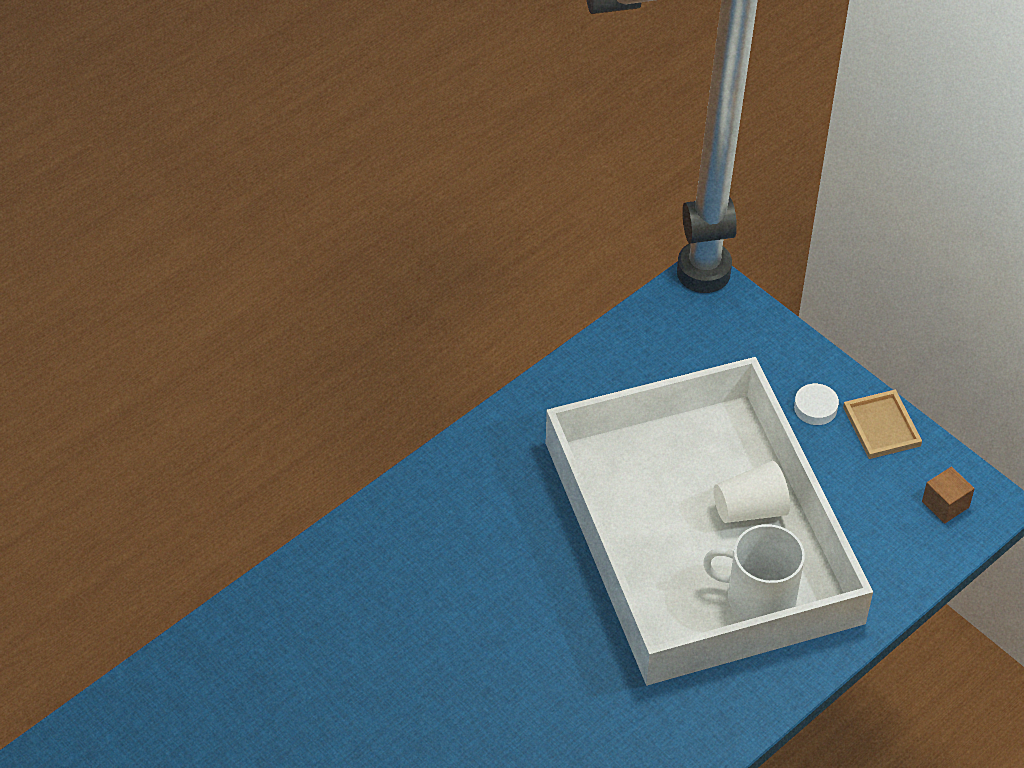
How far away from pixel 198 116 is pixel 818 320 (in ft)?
4.925

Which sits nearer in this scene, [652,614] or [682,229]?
[652,614]

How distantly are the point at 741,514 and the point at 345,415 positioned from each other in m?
1.326

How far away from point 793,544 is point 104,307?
6.021 feet

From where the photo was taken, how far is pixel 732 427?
319.1 centimetres

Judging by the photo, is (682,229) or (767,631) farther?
(682,229)

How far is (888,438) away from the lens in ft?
10.435

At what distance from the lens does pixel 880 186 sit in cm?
347.9

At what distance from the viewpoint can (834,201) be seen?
141.27 inches

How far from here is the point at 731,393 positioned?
3.208 m

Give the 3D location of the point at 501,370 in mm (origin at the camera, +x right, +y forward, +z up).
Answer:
(-19, 4291, 25)

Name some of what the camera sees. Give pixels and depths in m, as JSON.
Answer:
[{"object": "cup", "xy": [753, 494], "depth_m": 3.043}, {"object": "cap", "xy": [816, 404], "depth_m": 3.198}]

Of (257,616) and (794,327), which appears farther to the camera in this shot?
(794,327)

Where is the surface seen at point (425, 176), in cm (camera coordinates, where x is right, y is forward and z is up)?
(-17.0, 459.3, 40.8)

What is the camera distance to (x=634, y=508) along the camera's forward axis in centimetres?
310.6

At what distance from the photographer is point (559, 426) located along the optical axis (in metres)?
3.099

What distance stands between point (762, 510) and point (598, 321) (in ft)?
1.367

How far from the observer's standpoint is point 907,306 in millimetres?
3594
